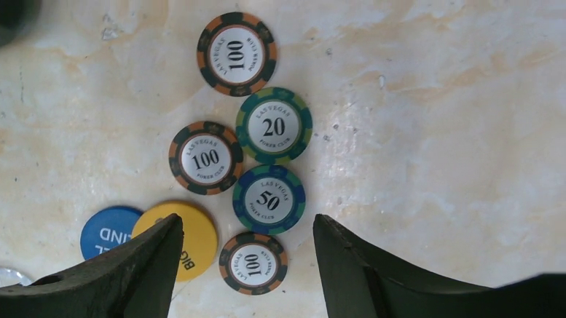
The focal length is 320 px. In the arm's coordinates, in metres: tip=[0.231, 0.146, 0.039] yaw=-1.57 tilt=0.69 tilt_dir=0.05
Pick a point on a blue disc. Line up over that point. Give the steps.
Blue disc: pixel (108, 227)
Where the gripper would land: (252, 205)
Error right in the picture ≈ -0.081 m
Error up in the picture ≈ -0.014 m
Picture right, in the arm's axes = (cos(yaw), sin(yaw)) = (cos(-1.57), sin(-1.57)) = (0.001, -1.000)
Picture up, in the arm's axes = (-sin(yaw), cos(yaw)) = (1.000, 0.001)
Move = error right * picture right + error up * picture up = -0.081 * (0.001, -1.000) + (-0.014) * (1.000, 0.001) = (-0.014, 0.081) m
Target = tip + move = (0.231, 0.146) + (-0.014, 0.081) = (0.217, 0.227) m
Distance to move = sqrt((-0.014)^2 + 0.081^2) = 0.082 m
Already lined up (within 0.02 m)? 0.082 >= 0.02, so no
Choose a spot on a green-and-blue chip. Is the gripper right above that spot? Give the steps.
Green-and-blue chip: pixel (274, 116)
Where the gripper would land: (252, 205)
Error right in the picture ≈ 0.011 m
Error up in the picture ≈ 0.048 m
Picture right, in the arm's axes = (cos(yaw), sin(yaw)) = (cos(-1.57), sin(-1.57)) = (0.001, -1.000)
Picture up, in the arm's axes = (-sin(yaw), cos(yaw)) = (1.000, 0.001)
Move = error right * picture right + error up * picture up = 0.011 * (0.001, -1.000) + 0.048 * (1.000, 0.001) = (0.048, -0.011) m
Target = tip + move = (0.231, 0.146) + (0.048, -0.011) = (0.279, 0.135) m
Distance to move = sqrt(0.048^2 + (-0.011)^2) = 0.049 m
Lined up (within 0.02 m)? 0.049 >= 0.02, so no
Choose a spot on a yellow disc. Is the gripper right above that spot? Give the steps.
Yellow disc: pixel (199, 252)
Where the gripper would land: (252, 205)
Error right in the picture ≈ -0.030 m
Error up in the picture ≈ -0.028 m
Picture right, in the arm's axes = (cos(yaw), sin(yaw)) = (cos(-1.57), sin(-1.57)) = (0.001, -1.000)
Picture up, in the arm's axes = (-sin(yaw), cos(yaw)) = (1.000, 0.001)
Move = error right * picture right + error up * picture up = -0.030 * (0.001, -1.000) + (-0.028) * (1.000, 0.001) = (-0.028, 0.030) m
Target = tip + move = (0.231, 0.146) + (-0.028, 0.030) = (0.203, 0.176) m
Distance to move = sqrt((-0.028)^2 + 0.030^2) = 0.041 m
Lined up (within 0.02 m)? 0.041 >= 0.02, so no
